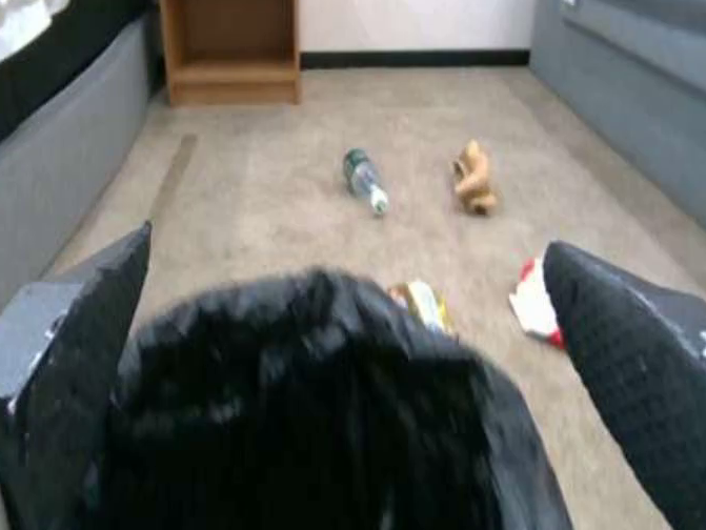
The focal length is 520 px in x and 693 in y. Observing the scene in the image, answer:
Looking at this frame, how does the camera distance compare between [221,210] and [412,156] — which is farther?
[412,156]

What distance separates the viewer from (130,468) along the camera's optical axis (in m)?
0.309

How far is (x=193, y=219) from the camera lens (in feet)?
3.399

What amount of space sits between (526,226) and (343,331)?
0.815 meters

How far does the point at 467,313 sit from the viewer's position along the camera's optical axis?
844mm

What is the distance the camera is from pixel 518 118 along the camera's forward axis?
1524 mm

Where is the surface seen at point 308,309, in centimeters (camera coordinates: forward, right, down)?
(33.8, -2.9, 2.2)

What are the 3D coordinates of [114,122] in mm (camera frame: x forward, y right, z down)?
(1160, -560, -251)

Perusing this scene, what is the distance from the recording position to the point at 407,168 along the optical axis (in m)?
1.243

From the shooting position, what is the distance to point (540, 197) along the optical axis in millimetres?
1160

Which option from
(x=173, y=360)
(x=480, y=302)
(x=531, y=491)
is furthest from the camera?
(x=480, y=302)

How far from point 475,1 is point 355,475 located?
5.703 feet

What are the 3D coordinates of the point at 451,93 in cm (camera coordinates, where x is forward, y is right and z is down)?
(169.6, 31.7, -41.8)

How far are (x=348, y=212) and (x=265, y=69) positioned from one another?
0.684 m

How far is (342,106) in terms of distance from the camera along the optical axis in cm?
156.9

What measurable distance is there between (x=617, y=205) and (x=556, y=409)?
1.918 feet

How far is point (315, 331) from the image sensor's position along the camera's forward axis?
0.337 m

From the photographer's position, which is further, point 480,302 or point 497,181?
point 497,181

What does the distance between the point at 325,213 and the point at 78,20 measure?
2.057 feet

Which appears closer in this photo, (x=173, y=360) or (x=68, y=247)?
(x=173, y=360)

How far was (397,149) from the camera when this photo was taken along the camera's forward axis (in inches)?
52.32

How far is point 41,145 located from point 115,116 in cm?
32.7

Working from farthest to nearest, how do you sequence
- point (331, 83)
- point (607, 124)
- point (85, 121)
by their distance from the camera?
point (331, 83) > point (607, 124) > point (85, 121)
